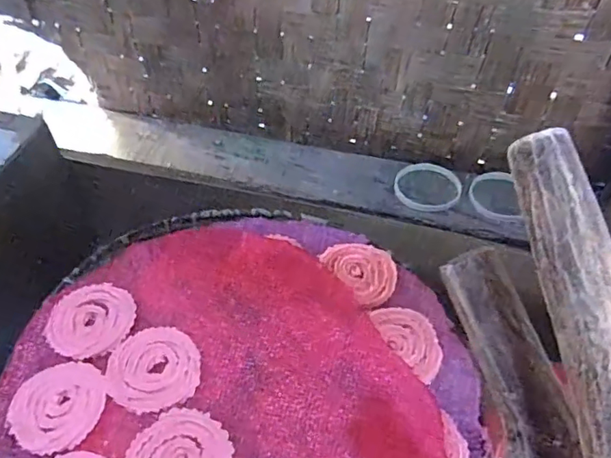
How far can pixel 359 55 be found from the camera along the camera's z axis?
0.688m

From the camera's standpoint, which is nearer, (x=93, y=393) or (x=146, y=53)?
(x=93, y=393)

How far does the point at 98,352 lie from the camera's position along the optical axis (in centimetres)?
45.4

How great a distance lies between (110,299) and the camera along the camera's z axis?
49.3cm

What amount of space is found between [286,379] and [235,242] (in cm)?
15.9

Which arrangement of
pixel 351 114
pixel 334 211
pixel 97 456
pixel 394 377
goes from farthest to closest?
pixel 351 114 → pixel 334 211 → pixel 394 377 → pixel 97 456

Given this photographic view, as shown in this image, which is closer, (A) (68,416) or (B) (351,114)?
(A) (68,416)

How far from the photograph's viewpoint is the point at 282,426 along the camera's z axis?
409mm

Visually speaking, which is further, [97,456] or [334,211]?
[334,211]

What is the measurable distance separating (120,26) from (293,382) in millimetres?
584

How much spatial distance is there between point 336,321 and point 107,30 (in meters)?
0.570

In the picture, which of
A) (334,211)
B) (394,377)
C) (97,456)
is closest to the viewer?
(97,456)

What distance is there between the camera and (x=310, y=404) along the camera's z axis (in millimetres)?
423

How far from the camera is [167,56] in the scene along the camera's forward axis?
773 millimetres

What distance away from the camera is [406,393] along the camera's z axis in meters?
0.428

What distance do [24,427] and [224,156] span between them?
0.495 meters

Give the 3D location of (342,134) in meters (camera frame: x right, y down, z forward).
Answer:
(0.053, -0.139, 0.799)

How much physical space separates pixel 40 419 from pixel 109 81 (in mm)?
603

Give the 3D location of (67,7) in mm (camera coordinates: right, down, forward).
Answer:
(-353, -328, 772)

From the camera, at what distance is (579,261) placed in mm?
186

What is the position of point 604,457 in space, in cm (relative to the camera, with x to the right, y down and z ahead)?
(9.7, 7.5, 17.7)

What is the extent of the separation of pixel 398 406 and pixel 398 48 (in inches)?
17.16

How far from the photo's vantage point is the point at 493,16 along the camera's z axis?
0.607 m
